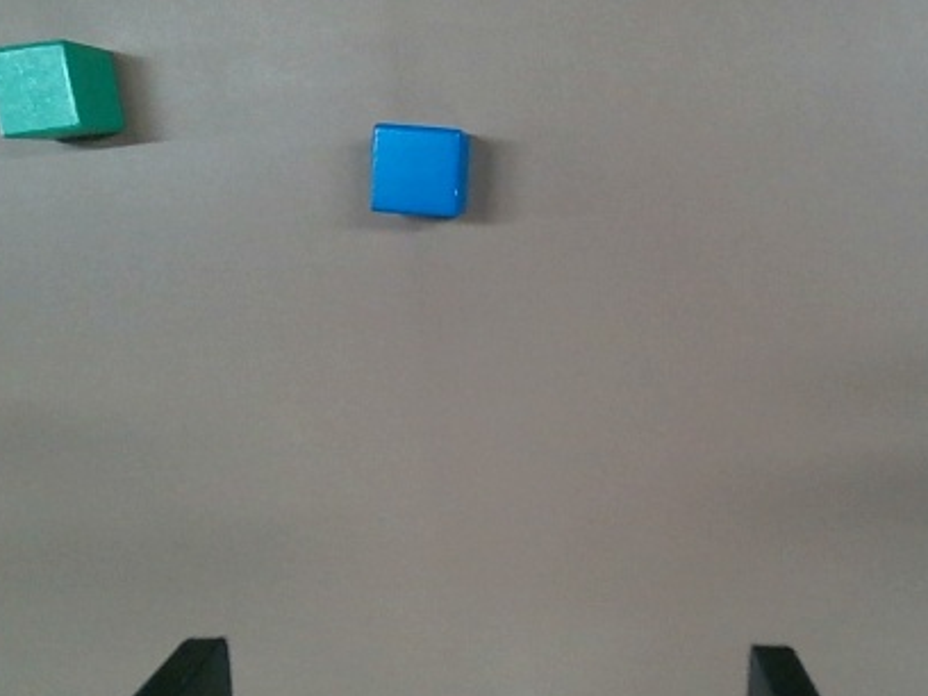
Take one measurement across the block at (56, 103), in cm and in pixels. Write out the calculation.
True span ~ 5.3 cm
Edge pixels: (48, 43), (61, 137)
Span in the image = sqrt((61 - 48)**2 + (137 - 43)**2) = 95 px
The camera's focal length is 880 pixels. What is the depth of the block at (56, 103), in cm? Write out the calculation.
Depth = focal length * true span / span in the image = 880 * 5.3 / 95 = 49.1 cm
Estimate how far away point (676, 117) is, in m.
0.531
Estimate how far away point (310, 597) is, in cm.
60.1
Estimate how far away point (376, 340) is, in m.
0.566
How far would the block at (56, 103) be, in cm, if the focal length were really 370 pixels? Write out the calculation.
Depth = focal length * true span / span in the image = 370 * 5.3 / 95 = 20.6 cm
